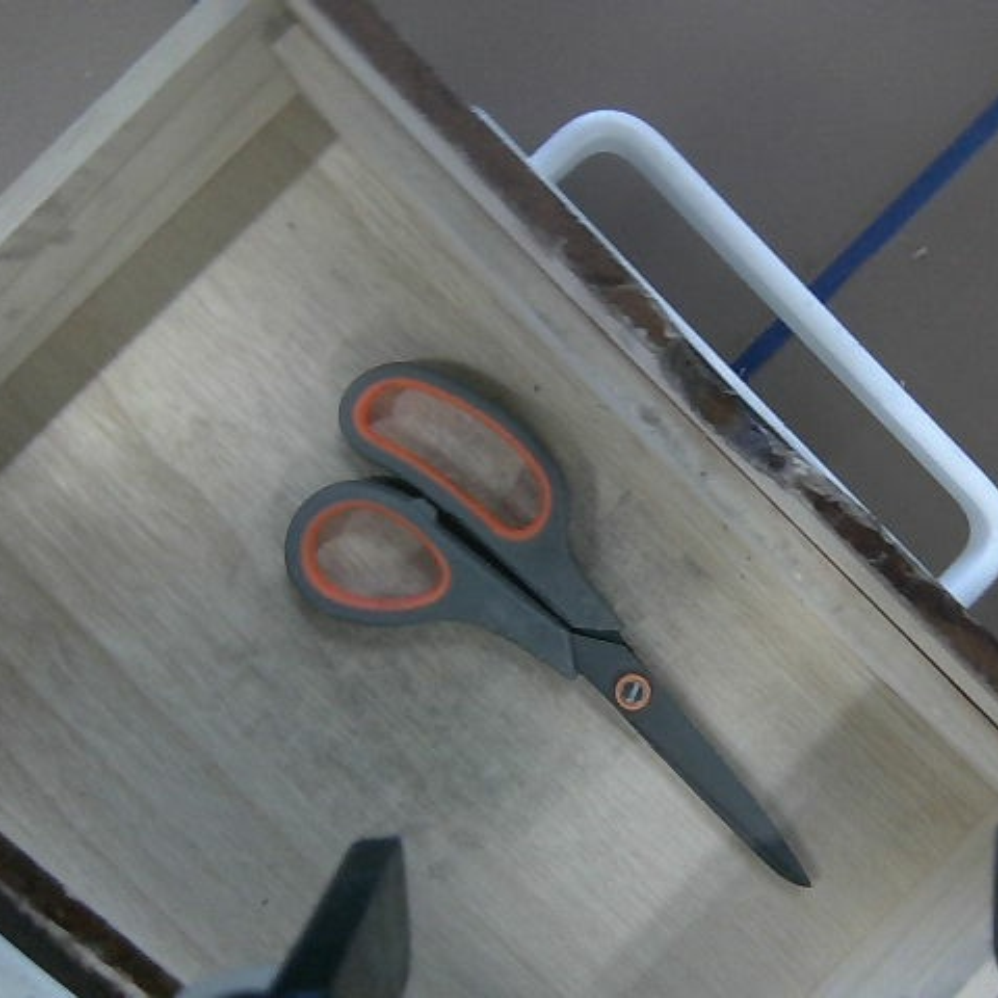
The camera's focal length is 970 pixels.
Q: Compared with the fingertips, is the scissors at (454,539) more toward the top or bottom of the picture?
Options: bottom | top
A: top
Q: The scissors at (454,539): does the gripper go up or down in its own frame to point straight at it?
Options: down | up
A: up
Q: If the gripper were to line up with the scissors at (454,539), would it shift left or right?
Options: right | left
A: left
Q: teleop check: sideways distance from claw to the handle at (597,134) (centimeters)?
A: left by 1.9 centimetres
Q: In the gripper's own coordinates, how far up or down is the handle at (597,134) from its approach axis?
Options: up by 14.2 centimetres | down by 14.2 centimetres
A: up by 14.2 centimetres
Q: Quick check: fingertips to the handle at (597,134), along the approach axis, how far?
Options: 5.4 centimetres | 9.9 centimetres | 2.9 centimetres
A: 9.9 centimetres
